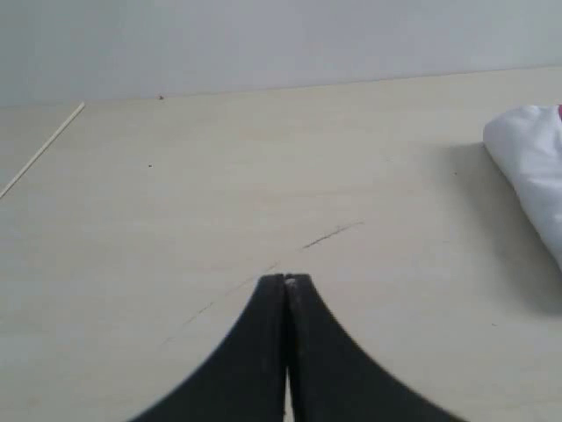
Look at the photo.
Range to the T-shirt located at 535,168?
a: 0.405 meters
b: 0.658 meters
a

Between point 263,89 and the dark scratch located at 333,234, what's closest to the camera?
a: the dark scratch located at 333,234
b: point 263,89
a

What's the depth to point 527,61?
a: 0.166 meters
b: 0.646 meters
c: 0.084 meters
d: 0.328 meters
b

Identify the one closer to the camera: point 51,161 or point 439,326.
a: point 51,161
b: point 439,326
b

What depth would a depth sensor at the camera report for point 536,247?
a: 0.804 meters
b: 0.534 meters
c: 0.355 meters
c

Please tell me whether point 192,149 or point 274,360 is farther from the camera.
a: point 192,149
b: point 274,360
a

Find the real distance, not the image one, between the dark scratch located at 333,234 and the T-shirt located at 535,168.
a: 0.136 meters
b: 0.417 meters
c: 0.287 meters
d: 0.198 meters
d

